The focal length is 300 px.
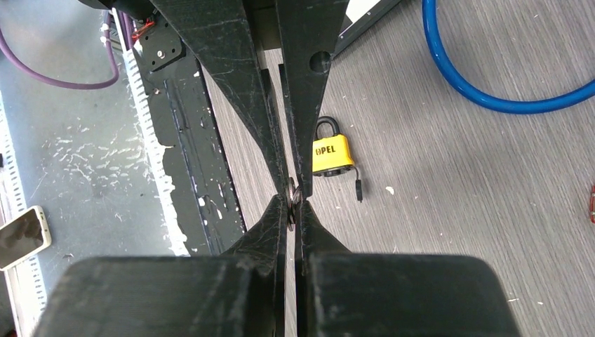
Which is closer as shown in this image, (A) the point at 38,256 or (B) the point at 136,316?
(B) the point at 136,316

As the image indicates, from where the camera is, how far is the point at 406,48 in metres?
0.320

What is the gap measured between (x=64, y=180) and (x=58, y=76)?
184mm

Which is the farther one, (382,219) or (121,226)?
(121,226)

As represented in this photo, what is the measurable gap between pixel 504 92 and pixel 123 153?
1.691ft

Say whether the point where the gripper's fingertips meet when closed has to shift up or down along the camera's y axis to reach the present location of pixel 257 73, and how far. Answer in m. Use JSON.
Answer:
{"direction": "up", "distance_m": 0.050}

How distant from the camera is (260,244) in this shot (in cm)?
8.7

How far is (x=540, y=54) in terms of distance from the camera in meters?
0.277

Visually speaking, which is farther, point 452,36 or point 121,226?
point 121,226

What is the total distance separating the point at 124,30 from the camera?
1.550 feet

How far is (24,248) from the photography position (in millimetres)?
569

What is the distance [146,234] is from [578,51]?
1.840 ft

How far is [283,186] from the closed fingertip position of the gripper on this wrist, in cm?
1.0

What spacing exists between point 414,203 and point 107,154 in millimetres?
473

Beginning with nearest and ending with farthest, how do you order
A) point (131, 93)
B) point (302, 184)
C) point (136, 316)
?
1. point (136, 316)
2. point (302, 184)
3. point (131, 93)

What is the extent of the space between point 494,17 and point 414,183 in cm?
17.8

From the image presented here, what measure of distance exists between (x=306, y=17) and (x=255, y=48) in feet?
0.062

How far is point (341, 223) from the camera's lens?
0.354 meters

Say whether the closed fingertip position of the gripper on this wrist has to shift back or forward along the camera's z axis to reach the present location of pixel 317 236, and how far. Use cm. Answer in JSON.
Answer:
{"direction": "back", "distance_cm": 5.6}

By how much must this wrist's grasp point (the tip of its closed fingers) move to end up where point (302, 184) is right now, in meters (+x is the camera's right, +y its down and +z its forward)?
(0.005, -0.009, 0.002)

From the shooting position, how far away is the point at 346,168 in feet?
1.096

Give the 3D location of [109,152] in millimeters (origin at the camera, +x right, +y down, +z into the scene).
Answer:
(-310, -27, 491)

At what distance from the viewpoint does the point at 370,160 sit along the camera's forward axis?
339 mm

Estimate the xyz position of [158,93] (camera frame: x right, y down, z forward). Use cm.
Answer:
(-20.9, -11.2, 44.7)

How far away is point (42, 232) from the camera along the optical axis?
21.52 inches

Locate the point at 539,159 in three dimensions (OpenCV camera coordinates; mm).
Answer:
(225, -9, 281)

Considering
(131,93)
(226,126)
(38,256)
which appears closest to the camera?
(226,126)
